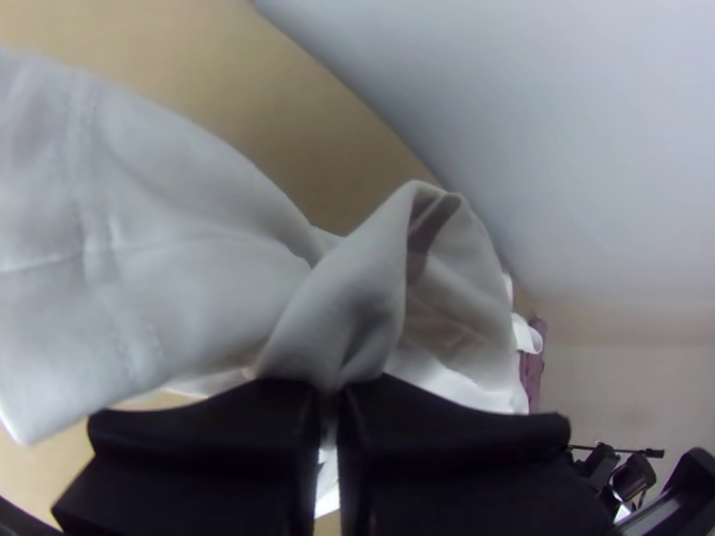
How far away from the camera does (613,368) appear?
1.543m

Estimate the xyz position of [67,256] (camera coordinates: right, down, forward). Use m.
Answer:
(-0.116, -0.005, 0.101)

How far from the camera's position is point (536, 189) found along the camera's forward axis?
534 millimetres

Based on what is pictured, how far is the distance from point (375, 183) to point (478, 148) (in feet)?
0.890

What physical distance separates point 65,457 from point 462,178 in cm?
61.6

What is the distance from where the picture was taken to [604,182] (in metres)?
0.447

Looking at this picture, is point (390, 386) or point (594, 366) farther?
point (594, 366)

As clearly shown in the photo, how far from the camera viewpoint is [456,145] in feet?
1.596

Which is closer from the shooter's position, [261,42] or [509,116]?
[261,42]

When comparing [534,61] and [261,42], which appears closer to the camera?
[261,42]

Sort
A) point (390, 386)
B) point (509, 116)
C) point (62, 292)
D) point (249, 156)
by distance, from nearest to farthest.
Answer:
1. point (390, 386)
2. point (62, 292)
3. point (249, 156)
4. point (509, 116)

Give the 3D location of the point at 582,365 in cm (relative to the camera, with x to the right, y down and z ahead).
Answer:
(137.3, 57.3, 168.8)

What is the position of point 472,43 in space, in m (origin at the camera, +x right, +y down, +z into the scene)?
(0.133, -0.248, 0.305)

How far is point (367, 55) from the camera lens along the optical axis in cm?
35.6

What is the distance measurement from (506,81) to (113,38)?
0.398m

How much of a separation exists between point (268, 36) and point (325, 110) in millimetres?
76

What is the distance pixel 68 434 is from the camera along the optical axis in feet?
0.343

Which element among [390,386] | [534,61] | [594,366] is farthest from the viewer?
[594,366]

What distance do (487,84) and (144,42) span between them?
370 millimetres

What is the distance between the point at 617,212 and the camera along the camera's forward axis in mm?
510

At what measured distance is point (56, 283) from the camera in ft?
0.316

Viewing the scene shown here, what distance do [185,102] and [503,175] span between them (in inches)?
19.71

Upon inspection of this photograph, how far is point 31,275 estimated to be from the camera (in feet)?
0.290
